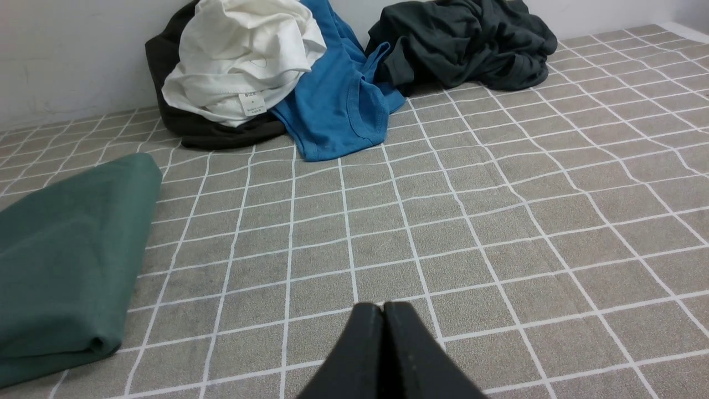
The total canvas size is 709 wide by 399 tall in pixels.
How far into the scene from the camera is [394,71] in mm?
599

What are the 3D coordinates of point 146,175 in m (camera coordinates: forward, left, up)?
(0.459, 0.199, 0.030)

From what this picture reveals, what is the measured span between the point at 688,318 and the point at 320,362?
0.216 meters

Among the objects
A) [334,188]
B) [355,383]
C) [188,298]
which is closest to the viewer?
[355,383]

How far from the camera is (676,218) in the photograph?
0.364m

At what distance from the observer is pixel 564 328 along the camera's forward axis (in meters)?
0.299

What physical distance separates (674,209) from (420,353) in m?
0.360

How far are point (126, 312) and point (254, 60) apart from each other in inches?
12.42

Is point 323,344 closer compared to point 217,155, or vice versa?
point 323,344

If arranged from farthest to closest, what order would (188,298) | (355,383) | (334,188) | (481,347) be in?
1. (334,188)
2. (188,298)
3. (481,347)
4. (355,383)

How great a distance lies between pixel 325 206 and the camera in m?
0.449

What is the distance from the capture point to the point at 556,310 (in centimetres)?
31.1

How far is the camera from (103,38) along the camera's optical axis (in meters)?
0.680

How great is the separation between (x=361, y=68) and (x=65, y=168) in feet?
1.219

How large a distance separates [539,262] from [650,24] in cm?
55.2

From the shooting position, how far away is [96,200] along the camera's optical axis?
416mm

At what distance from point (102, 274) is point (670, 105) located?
0.537 meters

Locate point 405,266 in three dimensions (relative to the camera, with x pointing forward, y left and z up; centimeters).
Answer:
(36.6, -3.0, -4.2)

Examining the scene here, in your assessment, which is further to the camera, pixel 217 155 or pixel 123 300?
pixel 217 155

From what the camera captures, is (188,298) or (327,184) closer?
(188,298)

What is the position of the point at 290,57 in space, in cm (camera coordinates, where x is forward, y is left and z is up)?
(54.7, 8.1, 16.4)

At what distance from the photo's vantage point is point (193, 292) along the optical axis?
37.5cm

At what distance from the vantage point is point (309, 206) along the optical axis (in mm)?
453
